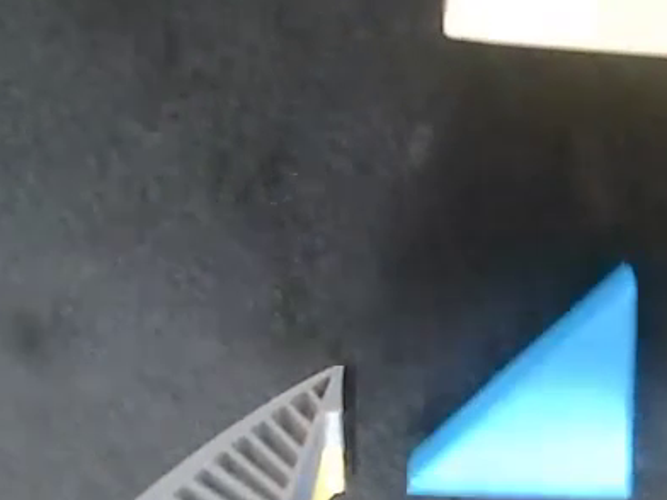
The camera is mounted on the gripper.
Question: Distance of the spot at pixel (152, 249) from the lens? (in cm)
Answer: 13.7 cm, roughly.

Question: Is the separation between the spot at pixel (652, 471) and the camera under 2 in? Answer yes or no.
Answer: No

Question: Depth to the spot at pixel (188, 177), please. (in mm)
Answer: Maybe 129 mm.

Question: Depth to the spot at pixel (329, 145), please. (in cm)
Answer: Around 12.0 cm.

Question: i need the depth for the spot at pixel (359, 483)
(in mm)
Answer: The spot at pixel (359, 483) sits about 143 mm away.

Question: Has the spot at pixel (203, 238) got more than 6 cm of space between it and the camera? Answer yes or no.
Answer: Yes

